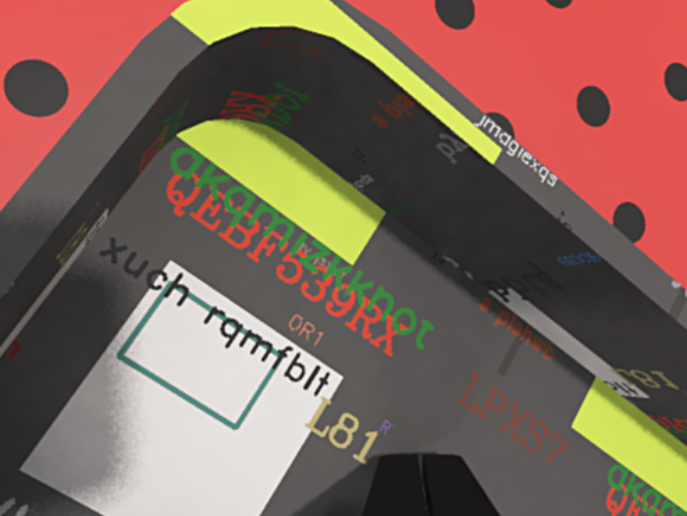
**Question:** How do I get my jaws over to the tray at x=324, y=349? Need all three directions.
(A) left: 0.02 meters, down: 0.02 meters, forward: 0.00 meters (B) left: 0.02 meters, up: 0.02 meters, forward: 0.00 meters
**Answer:** B

**Question:** Where does pixel x=643, y=495 sit laterally compared with the fingertips?
(A) left: 0.05 meters (B) right: 0.05 meters
**Answer:** B

**Question:** In the image from the wrist camera, what shift lines the gripper up on pixel x=677, y=484?
(A) right: 0.06 meters, down: 0.02 meters (B) left: 0.06 meters, down: 0.02 meters
**Answer:** A

**Question:** Homework: in the wrist camera image, how far above or below the gripper axis is pixel x=84, y=29?
(A) up: 0.08 meters (B) down: 0.08 meters
**Answer:** A

**Question:** Is pixel x=84, y=29 positioned to the left or right of the gripper in this frame?
(A) right (B) left
**Answer:** B

**Question:** How far ahead of the fingertips, in the direction they point, is pixel x=677, y=484? A rough figure will do.
**Answer:** 0.02 meters

**Question:** How far away from the viewer does pixel x=84, y=29 sit?
(A) 0.11 meters (B) 0.04 meters (C) 0.05 meters (D) 0.08 meters
**Answer:** A

